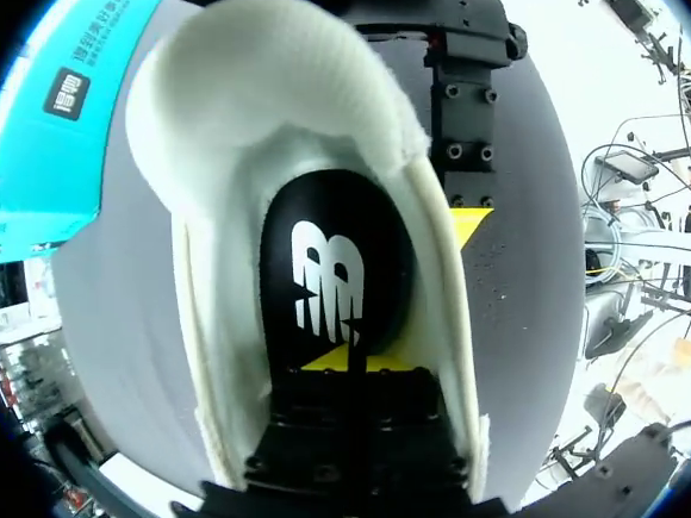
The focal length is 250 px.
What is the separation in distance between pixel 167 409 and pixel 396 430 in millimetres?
240

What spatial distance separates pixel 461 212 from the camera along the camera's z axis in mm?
81

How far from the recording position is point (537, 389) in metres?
0.130

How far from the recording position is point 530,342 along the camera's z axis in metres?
0.128

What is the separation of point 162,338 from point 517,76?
338 millimetres

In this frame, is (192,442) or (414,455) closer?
(414,455)

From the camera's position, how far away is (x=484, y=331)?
0.429 ft

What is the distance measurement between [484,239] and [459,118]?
79mm

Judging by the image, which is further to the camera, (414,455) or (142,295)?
(142,295)

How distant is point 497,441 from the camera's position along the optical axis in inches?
5.36

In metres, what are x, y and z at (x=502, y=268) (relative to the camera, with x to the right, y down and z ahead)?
(0.091, 0.006, 0.127)

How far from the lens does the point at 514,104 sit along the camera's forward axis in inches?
4.53

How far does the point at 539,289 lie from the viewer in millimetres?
125

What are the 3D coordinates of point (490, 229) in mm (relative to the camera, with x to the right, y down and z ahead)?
(82, -17, 125)

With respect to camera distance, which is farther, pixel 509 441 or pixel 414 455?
pixel 509 441

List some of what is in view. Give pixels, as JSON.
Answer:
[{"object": "insole", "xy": [325, 249]}]

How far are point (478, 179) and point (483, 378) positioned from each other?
0.128 meters

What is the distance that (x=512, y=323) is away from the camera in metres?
0.128
